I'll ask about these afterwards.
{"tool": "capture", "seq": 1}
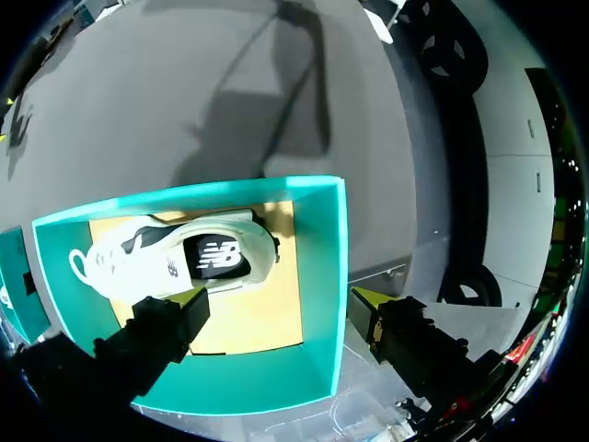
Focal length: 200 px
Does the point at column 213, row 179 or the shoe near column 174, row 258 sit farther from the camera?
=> the point at column 213, row 179
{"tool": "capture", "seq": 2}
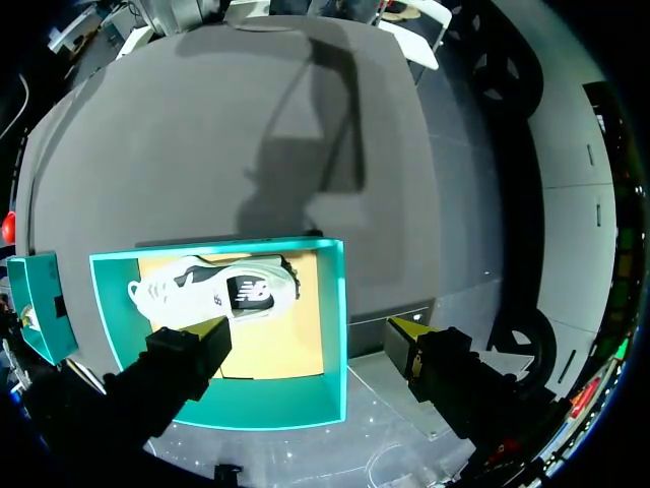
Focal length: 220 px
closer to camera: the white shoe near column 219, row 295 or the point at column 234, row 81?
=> the white shoe near column 219, row 295
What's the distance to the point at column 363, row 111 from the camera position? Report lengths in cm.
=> 38.4 cm
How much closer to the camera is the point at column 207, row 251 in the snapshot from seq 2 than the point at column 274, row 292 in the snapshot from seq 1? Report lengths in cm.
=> 7.5 cm
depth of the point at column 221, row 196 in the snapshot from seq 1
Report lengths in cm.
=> 15.5 cm
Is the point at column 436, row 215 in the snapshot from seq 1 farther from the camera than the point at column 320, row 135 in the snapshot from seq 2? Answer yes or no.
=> yes
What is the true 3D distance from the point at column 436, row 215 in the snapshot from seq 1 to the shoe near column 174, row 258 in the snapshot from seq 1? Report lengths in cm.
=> 195.8 cm
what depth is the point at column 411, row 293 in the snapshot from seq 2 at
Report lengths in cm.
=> 42.3 cm
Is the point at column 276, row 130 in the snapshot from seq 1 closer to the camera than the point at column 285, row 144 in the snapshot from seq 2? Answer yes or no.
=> yes
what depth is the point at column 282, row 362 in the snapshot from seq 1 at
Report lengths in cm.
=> 26.7 cm
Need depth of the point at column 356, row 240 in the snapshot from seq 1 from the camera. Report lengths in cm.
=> 32.7 cm
